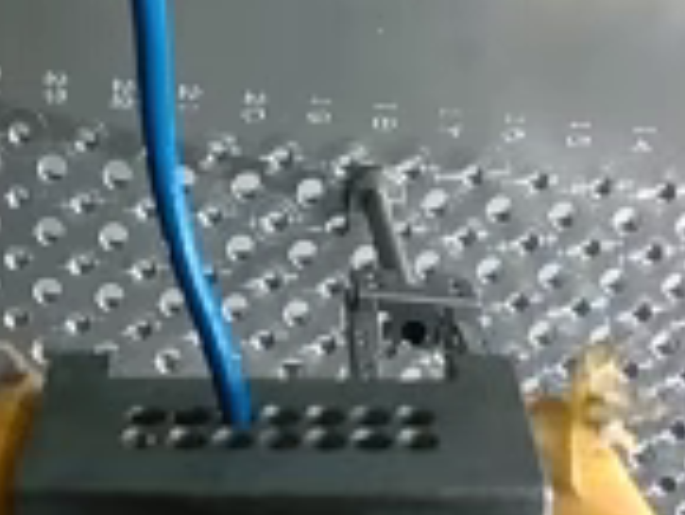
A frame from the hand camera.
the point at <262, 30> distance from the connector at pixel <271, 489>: 0.330 m
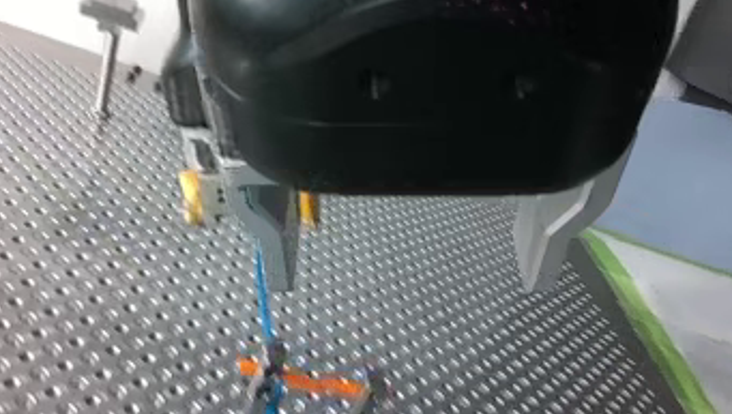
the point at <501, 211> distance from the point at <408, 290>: 0.273 m
